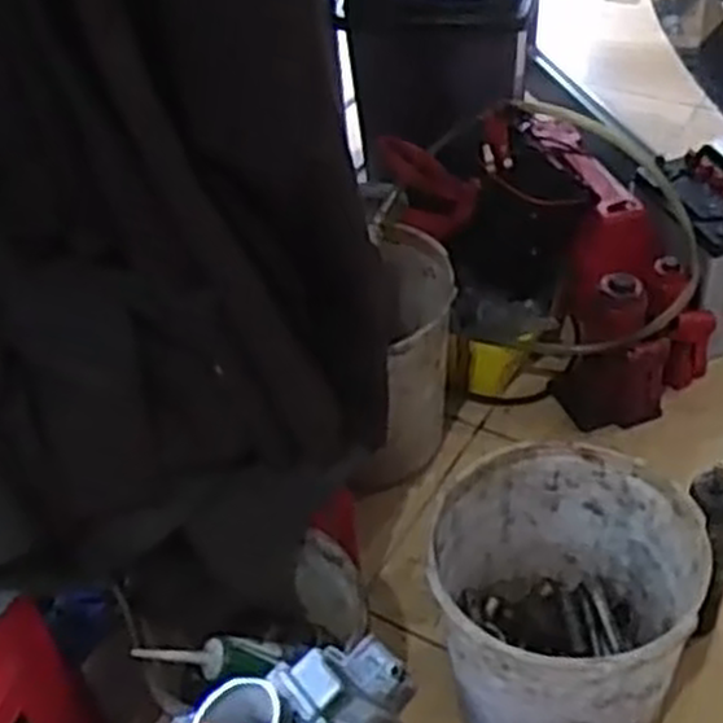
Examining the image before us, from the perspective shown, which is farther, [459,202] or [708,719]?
[459,202]

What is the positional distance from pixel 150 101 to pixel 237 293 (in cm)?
18.2

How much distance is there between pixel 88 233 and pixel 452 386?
1.933ft

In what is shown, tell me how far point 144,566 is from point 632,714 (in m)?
0.433

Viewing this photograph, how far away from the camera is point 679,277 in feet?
4.013

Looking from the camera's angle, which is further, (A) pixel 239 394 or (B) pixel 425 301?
(B) pixel 425 301

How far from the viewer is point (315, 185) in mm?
835

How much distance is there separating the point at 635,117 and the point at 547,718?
3.934 feet

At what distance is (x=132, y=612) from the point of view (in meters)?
0.906

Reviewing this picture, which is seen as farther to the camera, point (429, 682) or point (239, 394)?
point (429, 682)

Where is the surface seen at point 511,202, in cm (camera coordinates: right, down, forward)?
(19.0, -20.1, 126.4)

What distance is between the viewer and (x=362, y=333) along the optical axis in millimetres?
942

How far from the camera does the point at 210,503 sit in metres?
0.898

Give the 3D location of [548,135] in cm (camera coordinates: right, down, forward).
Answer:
(25.8, -31.2, 137.2)

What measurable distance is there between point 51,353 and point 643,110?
1274mm

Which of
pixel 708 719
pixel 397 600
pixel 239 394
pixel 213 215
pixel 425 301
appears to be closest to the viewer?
pixel 213 215

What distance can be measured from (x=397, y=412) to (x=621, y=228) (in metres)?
0.415

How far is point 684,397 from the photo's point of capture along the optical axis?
1.275 metres

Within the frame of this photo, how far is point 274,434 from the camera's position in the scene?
0.926 m

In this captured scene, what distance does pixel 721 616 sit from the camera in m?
1.047

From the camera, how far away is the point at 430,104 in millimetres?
1317

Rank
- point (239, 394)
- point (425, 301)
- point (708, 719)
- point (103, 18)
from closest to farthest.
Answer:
point (103, 18), point (239, 394), point (708, 719), point (425, 301)

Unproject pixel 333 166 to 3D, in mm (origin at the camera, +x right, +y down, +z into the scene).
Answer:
(-23, -163, 838)
